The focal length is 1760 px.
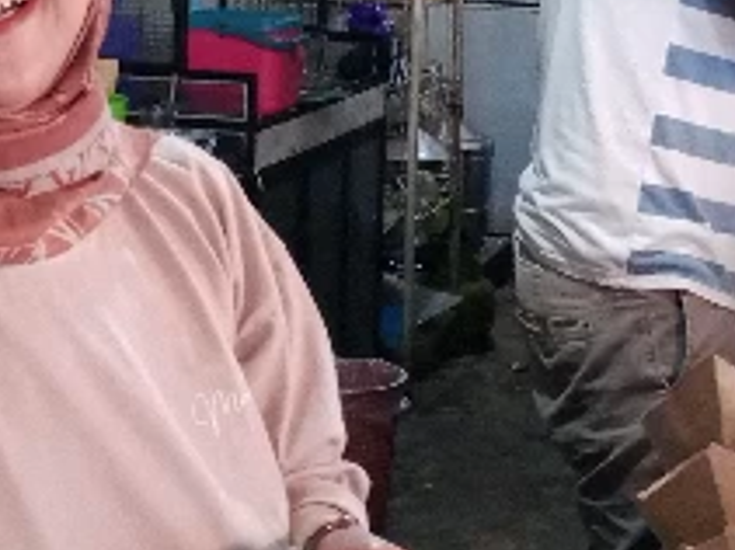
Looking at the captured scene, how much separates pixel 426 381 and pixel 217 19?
1657 millimetres

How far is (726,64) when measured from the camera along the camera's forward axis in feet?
8.98

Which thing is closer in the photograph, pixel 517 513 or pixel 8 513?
pixel 8 513

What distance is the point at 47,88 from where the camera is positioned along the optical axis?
1449 millimetres

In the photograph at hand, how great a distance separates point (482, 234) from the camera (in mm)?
7257

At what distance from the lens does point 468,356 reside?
6.52 metres

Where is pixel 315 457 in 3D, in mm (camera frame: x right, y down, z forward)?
(-49, 170, 1655)

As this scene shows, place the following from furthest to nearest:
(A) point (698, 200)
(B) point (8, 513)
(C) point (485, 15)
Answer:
(C) point (485, 15) > (A) point (698, 200) > (B) point (8, 513)

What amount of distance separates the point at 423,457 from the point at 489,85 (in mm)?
2775

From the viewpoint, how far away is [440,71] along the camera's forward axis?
7430 mm

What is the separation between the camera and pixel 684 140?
274cm

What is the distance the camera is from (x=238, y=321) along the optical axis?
5.33ft

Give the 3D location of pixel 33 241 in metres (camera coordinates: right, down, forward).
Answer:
(-0.28, -0.03, 1.46)

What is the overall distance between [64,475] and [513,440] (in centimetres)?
431

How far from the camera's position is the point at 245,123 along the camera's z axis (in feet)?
15.2

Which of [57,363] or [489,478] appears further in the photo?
[489,478]

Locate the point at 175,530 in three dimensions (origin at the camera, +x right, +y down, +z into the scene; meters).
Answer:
(-0.16, 0.21, 1.49)

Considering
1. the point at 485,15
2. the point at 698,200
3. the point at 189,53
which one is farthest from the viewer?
the point at 485,15

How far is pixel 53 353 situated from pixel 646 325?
59.9 inches

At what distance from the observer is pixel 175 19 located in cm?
477

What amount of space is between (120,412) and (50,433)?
0.20 feet

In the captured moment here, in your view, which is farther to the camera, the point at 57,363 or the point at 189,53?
the point at 189,53

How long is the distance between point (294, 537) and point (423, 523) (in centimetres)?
339
